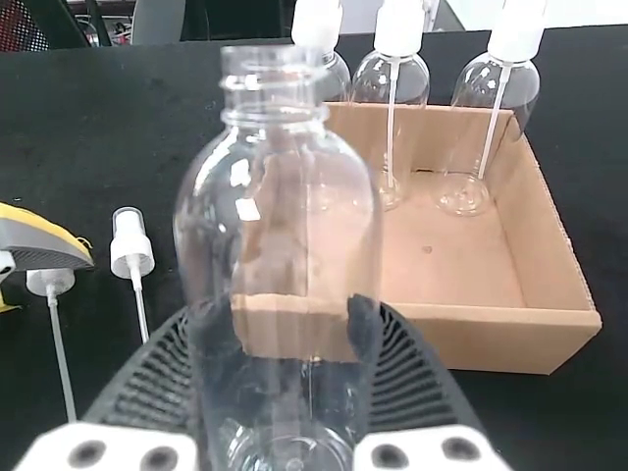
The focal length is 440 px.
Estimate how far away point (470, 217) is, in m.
0.262
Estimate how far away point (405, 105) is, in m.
0.236
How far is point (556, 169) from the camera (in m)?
0.286
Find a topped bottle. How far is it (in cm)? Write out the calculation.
Location: (500, 78)
Endpoints: (454, 92), (529, 117)
Apparent size = sqrt((529 - 454)^2 + (117 - 92)^2) = 79 px
Actual size: about 3.9 cm
Distance from the camera = focal length * actual size / apparent size = 440 * 3.9 / 79 = 21.7 cm
